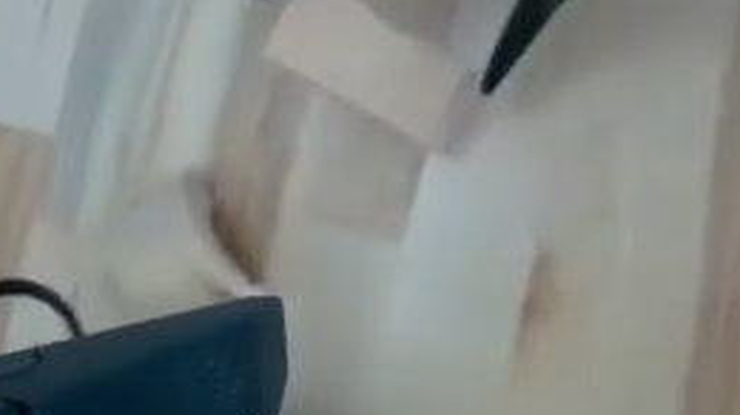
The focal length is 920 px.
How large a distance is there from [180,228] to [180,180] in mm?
19

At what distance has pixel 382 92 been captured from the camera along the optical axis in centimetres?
31.6

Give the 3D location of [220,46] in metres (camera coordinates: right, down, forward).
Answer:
(-0.051, -0.056, 0.328)

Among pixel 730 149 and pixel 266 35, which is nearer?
pixel 730 149

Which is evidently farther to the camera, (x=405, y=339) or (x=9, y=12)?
(x=9, y=12)

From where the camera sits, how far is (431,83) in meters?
0.313

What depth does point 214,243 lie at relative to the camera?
31.7 cm

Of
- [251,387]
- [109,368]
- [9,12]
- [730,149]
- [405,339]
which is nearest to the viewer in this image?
[109,368]

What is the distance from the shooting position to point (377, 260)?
31.6cm

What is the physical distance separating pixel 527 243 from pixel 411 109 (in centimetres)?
6.0

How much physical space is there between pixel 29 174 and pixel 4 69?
39 mm

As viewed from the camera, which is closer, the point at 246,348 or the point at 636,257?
the point at 246,348

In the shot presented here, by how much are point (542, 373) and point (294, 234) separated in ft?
0.316

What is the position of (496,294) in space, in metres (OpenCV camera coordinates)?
(0.043, 0.029, 0.308)

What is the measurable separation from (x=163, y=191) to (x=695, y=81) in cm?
18.4

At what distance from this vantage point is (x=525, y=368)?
0.306 meters

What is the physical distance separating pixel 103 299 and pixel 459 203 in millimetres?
130

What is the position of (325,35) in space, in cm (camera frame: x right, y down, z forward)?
(-1.4, -5.9, 32.0)

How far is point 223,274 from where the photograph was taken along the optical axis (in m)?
0.311

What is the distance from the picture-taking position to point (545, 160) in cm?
30.5

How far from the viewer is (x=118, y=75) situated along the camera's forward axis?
33.6cm

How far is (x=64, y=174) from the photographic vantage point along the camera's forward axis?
0.340 m

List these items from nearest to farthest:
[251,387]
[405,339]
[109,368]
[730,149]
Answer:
[109,368] → [251,387] → [730,149] → [405,339]
